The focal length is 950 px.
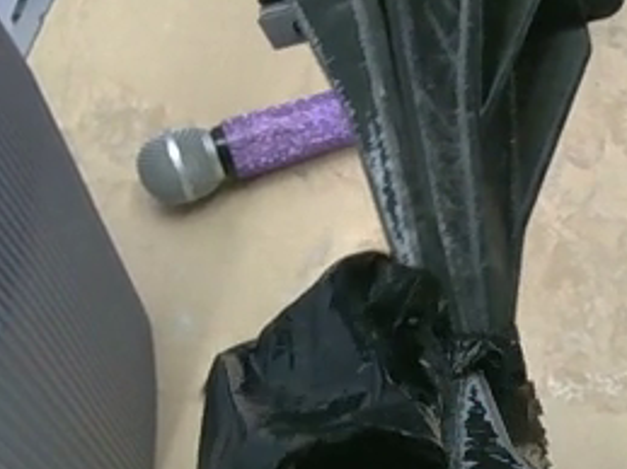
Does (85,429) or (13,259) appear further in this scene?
(85,429)

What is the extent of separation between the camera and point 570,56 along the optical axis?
0.597ft

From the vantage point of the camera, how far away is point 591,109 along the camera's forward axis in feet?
2.149

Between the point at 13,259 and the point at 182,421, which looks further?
the point at 182,421

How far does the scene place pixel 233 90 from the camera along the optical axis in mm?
731

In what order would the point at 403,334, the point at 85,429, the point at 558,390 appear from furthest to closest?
the point at 558,390, the point at 85,429, the point at 403,334

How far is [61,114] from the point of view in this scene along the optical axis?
74.8 cm

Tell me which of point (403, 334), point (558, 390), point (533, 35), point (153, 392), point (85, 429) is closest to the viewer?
point (403, 334)

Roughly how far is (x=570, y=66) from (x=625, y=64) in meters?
0.537

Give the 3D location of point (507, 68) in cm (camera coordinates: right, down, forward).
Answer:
(3.2, -2.8, 15.6)

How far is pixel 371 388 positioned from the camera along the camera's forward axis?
122 mm

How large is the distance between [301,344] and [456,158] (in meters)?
0.036

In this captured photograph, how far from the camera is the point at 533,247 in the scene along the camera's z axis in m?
0.594

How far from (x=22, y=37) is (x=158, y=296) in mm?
317

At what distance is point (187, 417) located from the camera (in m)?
0.572

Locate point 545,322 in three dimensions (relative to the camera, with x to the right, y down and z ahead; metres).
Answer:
(0.141, 0.054, 0.561)

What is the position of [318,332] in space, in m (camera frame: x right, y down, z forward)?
(0.001, 0.014, 0.133)

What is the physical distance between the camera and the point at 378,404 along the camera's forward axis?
0.118 meters

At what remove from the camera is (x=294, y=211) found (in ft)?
2.132

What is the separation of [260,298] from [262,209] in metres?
0.073

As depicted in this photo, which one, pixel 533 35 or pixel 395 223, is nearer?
pixel 395 223

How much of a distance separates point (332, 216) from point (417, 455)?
1.765ft

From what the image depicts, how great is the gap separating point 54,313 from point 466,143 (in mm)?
329
